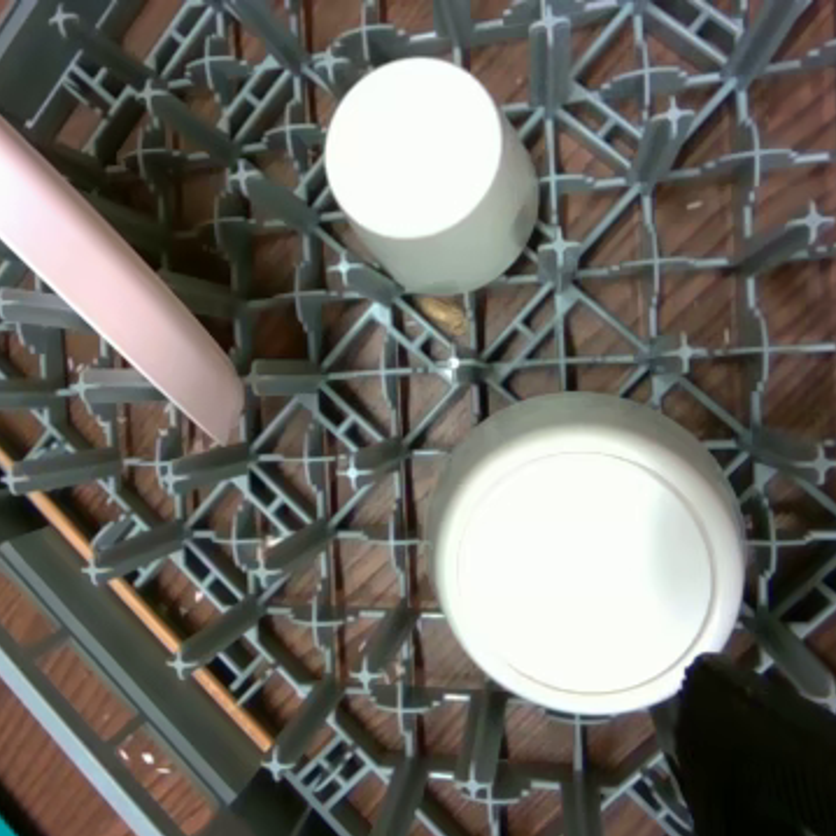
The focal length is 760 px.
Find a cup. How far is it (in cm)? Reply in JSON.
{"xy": [587, 525], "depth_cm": 24.7}
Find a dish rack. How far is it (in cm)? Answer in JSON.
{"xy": [825, 322], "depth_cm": 30.7}
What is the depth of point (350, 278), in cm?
29.3
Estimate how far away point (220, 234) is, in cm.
35.8
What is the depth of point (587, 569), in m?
0.247
